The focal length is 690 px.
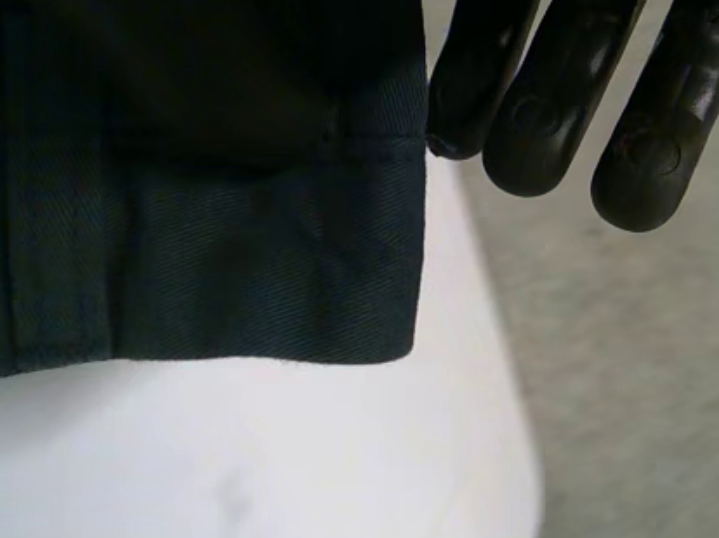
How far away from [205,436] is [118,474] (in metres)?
0.041

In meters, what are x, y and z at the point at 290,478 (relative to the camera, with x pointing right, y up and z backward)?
(-0.029, -0.090, -0.309)

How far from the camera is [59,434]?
0.217 metres

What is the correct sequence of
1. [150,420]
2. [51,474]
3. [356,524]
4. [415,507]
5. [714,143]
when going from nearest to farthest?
1. [51,474]
2. [150,420]
3. [356,524]
4. [415,507]
5. [714,143]

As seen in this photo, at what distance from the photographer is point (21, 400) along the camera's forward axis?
20.9 centimetres

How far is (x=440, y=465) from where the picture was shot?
0.448m

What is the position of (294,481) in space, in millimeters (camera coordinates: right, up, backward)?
(-27, -92, -310)

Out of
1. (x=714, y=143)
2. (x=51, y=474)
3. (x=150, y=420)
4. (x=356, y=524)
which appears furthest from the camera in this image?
(x=714, y=143)

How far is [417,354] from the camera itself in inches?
17.74

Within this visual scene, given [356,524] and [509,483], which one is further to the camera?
[509,483]

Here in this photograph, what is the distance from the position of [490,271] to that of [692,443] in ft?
0.756

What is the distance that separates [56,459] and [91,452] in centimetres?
1.2

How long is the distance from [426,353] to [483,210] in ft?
0.622

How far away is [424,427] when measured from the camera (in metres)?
0.440

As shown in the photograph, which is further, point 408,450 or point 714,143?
point 714,143

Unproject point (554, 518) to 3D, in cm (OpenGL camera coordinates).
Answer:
(18.8, -23.8, -66.0)

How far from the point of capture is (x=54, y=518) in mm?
211

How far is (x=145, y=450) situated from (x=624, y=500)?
51.7 centimetres

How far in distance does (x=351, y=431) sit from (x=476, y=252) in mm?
289

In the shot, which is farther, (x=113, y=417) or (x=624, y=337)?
(x=624, y=337)

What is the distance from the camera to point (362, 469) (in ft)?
1.192

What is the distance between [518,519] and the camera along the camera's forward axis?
22.32 inches

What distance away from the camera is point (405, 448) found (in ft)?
1.345
